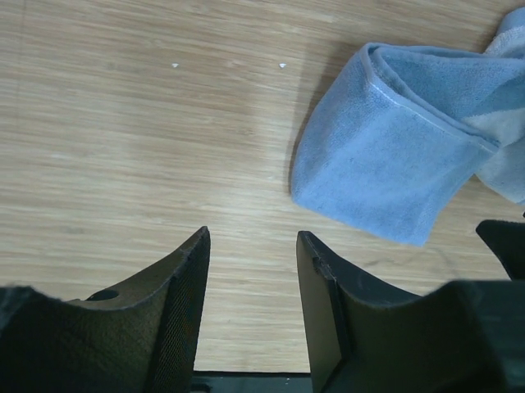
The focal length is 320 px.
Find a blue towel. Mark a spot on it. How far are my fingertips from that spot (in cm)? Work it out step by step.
Where the fingertips would meet: at (256, 237), depth ≈ 14.9 cm
Blue towel: at (387, 151), depth ≈ 24.0 cm
Forward = object depth − fingertip depth = 24.0 − 14.9 = 9.1 cm
Right of the fingertips ≈ 9.6 cm
Down from the fingertips ≈ -5.4 cm
Total distance = √(forward² + right² + down²) = √(9.1² + 9.6² + (-5.4)²) = 14.3 cm
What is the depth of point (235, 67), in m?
0.25
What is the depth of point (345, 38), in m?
0.25
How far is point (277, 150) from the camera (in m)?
0.27
